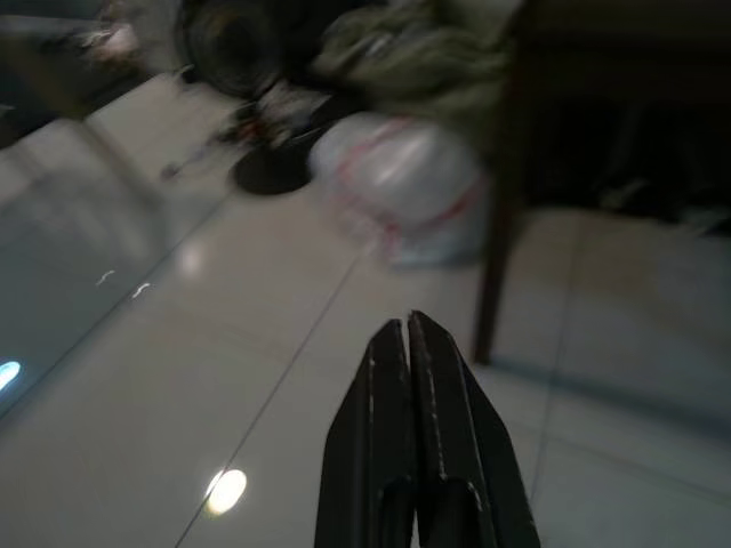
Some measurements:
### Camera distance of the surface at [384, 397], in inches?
about 3.2 inches

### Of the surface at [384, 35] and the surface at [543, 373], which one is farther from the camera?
the surface at [384, 35]

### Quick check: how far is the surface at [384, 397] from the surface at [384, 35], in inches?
about 54.9 inches

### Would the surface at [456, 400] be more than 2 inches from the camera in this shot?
yes

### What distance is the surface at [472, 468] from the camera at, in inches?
about 2.7 inches

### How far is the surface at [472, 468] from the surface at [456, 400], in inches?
about 0.5 inches

